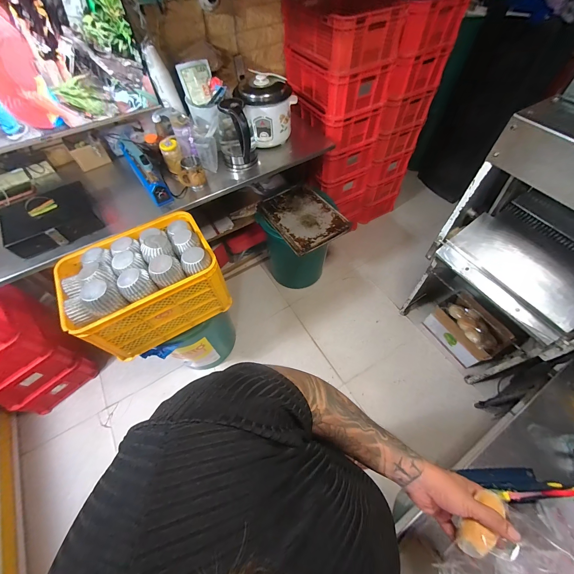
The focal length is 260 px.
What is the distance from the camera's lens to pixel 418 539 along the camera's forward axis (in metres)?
0.591

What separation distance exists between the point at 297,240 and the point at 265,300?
1.856ft

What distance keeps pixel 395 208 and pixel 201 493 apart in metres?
2.237

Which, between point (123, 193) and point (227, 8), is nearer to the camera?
point (227, 8)

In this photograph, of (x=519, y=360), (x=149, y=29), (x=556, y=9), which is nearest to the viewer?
(x=149, y=29)

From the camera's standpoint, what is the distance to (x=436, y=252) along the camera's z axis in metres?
1.036

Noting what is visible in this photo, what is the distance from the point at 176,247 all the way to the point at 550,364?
4.327ft

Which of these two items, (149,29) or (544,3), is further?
(544,3)

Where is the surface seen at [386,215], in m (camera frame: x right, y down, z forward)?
(0.775, -0.551, 2.048)

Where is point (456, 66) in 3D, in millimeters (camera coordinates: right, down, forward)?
(1077, -1403, 1679)

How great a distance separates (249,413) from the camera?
19.3 centimetres

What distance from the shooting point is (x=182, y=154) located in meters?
1.080

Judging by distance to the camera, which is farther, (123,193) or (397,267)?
(397,267)

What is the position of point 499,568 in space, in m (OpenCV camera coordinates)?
(0.445, 0.591, 0.554)

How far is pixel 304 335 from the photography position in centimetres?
162.5

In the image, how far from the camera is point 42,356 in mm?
1235

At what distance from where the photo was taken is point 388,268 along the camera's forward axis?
1743 mm

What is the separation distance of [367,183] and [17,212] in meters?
1.668

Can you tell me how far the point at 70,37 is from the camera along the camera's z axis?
2.793 feet

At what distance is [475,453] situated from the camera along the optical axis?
686 mm

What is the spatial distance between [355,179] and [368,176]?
92mm

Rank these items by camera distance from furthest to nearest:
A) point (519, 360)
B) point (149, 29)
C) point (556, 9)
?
point (556, 9) > point (519, 360) > point (149, 29)

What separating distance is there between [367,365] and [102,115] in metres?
1.692
